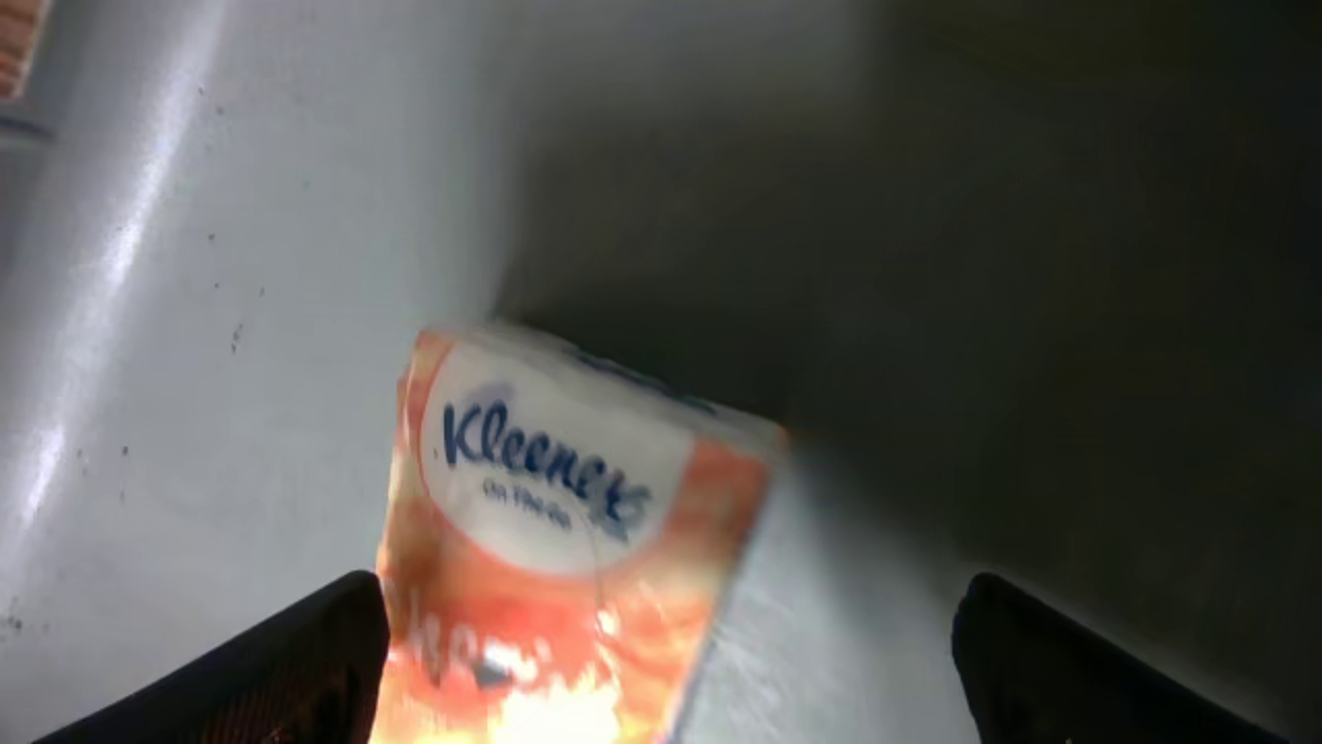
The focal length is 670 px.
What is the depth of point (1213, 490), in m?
0.09
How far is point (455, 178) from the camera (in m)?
0.11
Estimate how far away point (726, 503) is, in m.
0.08
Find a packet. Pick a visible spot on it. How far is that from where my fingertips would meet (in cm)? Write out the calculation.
Where the fingertips would meet: at (660, 611), depth ~ 9.5 cm
Packet: at (581, 478), depth ~ 8.2 cm
Forward = object depth - fingertip depth = 8.2 - 9.5 = -1.3 cm
Right of the fingertips ~ -1.0 cm
Down from the fingertips ~ -2.1 cm
Straight-line distance = sqrt(forward**2 + right**2 + down**2) = sqrt((-1.3)**2 + (-1.0)**2 + (-2.1)**2) = 2.7 cm
